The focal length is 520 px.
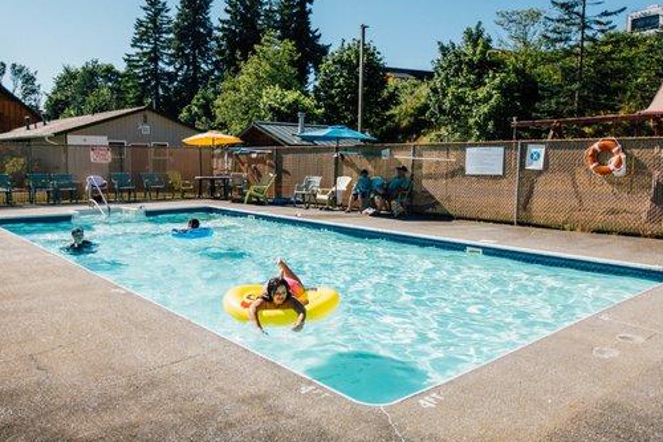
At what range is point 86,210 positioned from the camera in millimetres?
14644

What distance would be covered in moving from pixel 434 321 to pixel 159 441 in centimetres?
477

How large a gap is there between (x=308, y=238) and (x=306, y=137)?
5136 mm

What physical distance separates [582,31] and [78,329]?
35007 millimetres

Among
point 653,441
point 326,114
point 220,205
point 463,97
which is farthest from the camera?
point 326,114

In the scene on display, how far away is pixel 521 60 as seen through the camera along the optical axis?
34.0 meters

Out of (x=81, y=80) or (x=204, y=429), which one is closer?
(x=204, y=429)

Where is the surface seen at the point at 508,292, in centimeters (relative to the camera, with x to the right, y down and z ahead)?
(267, 108, 785)

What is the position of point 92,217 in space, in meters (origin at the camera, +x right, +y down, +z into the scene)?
(-6.68, -0.11, 14.49)

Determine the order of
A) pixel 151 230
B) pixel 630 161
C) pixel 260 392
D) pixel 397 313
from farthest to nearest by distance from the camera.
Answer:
1. pixel 151 230
2. pixel 630 161
3. pixel 397 313
4. pixel 260 392

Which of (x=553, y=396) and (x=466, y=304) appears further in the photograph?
(x=466, y=304)

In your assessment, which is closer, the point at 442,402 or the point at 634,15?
the point at 442,402

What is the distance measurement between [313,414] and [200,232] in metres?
9.43

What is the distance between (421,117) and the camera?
34594 mm

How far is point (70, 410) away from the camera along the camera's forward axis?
3035 millimetres

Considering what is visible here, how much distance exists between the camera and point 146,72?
5595 cm

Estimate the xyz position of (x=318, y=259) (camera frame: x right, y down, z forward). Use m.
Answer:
(-0.25, 0.77, 10.45)

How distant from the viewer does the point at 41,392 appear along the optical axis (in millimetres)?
3276

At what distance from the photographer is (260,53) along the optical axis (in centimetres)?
3835

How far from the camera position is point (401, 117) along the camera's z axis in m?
35.1

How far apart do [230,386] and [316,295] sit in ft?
8.60

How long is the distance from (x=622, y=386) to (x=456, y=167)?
9868mm

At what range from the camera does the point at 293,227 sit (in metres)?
13.4
